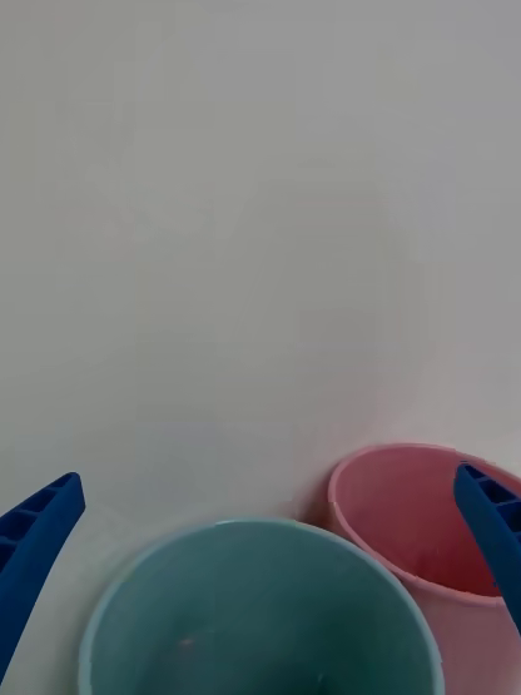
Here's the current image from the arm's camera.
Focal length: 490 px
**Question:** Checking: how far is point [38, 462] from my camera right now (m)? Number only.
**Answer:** 0.229

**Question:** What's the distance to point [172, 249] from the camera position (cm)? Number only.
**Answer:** 23.8

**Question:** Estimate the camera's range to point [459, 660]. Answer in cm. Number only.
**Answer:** 28.6

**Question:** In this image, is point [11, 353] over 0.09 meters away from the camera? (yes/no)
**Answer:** yes

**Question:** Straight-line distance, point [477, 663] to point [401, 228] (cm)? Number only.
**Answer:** 27.8

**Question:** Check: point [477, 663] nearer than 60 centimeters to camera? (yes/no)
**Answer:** yes

